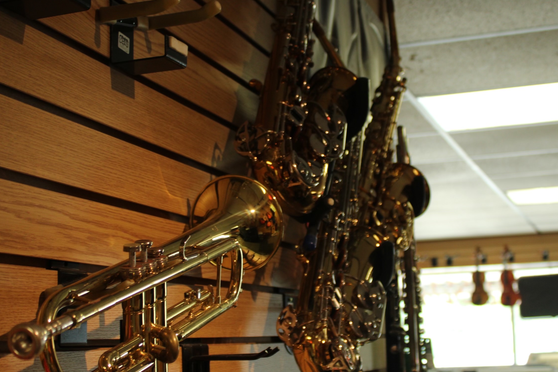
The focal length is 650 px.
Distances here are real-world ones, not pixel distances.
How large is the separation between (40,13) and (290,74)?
2.35 ft

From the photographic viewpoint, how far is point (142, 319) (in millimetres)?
974

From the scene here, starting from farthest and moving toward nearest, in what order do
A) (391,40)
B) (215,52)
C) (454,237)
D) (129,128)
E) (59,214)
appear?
1. (454,237)
2. (391,40)
3. (215,52)
4. (129,128)
5. (59,214)

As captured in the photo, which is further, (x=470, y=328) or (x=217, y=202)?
(x=470, y=328)

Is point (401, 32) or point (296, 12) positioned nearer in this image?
point (296, 12)

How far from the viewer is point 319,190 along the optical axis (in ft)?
5.48

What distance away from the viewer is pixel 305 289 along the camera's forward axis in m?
1.66

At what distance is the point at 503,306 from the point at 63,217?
30.5 ft

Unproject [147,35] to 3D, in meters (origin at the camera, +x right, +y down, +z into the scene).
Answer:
(-0.27, -0.30, 1.35)

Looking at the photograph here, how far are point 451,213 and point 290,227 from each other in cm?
590

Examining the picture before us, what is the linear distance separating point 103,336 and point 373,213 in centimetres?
121

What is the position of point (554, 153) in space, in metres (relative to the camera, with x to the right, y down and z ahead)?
(2.20, -0.26, 5.15)

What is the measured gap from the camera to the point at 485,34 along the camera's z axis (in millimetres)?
3205

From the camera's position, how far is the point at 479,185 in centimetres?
615

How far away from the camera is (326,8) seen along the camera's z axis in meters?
2.28

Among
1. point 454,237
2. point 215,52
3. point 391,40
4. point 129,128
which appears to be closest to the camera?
point 129,128

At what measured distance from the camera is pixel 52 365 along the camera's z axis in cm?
82

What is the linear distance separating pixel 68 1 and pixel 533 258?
29.0 ft

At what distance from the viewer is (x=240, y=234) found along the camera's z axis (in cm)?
129

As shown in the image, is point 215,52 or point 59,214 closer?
point 59,214

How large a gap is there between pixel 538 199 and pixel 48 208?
6.45 metres

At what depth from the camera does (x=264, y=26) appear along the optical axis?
74.5 inches

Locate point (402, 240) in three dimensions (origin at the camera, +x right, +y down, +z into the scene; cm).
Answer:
(43, 19, 226)
